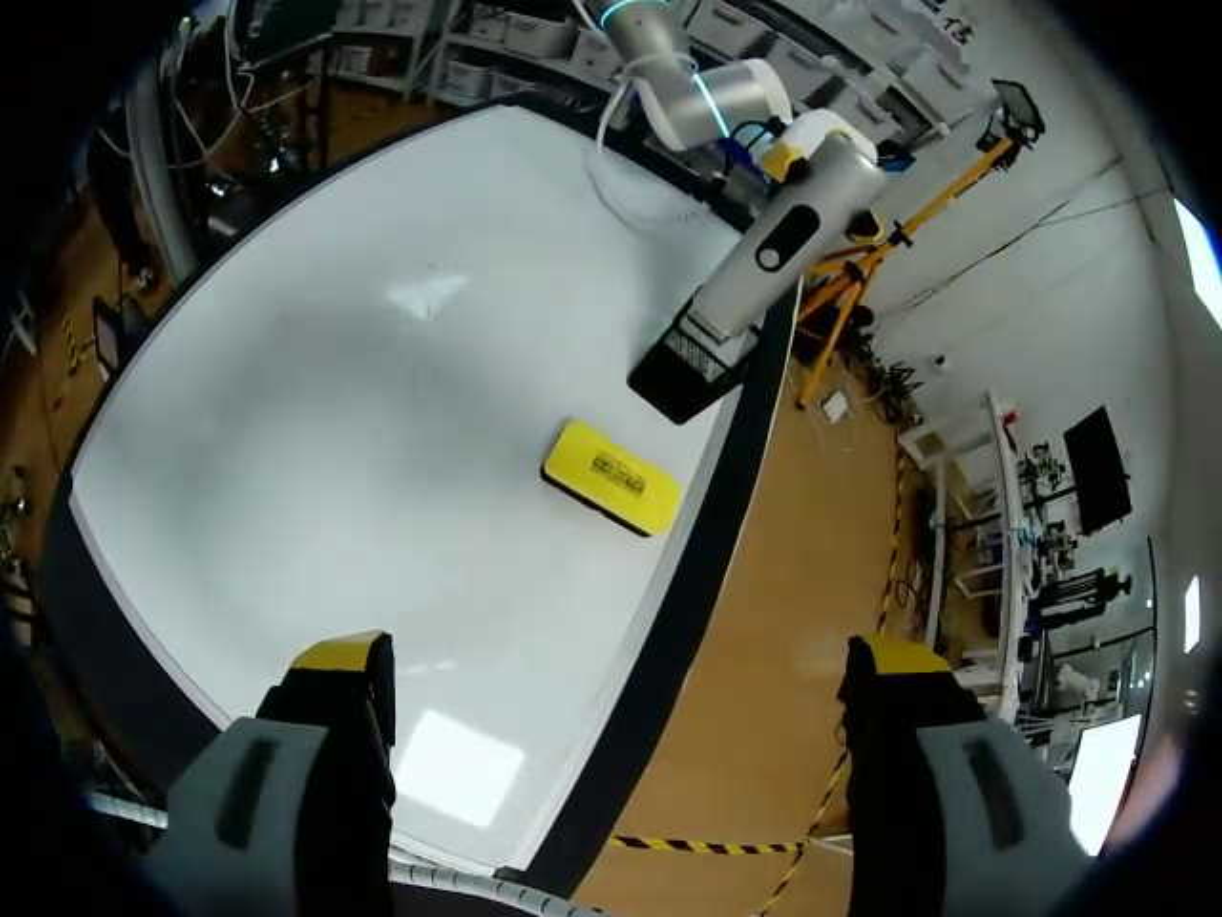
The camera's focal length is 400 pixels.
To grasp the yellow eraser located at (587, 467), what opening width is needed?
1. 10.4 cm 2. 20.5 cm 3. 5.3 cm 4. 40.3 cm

3

